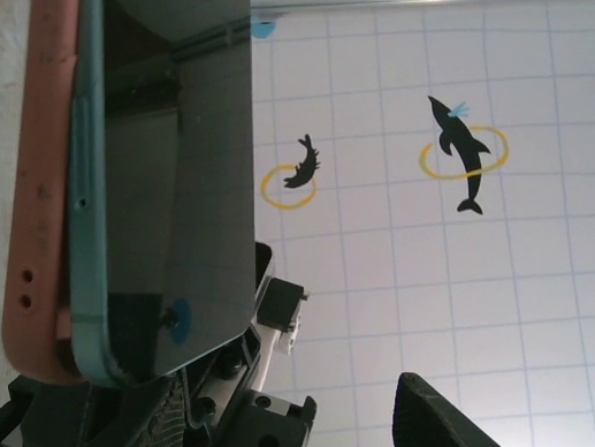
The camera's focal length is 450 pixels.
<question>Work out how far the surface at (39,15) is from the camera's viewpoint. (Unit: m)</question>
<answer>roughly 0.077 metres</answer>
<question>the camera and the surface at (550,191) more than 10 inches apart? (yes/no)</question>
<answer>yes</answer>
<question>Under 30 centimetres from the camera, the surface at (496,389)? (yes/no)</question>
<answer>no</answer>
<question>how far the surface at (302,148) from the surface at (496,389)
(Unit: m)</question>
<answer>roughly 0.447 metres</answer>
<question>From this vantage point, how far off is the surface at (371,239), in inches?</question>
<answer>roughly 26.0 inches</answer>
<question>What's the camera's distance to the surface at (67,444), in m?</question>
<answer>roughly 0.114 metres</answer>
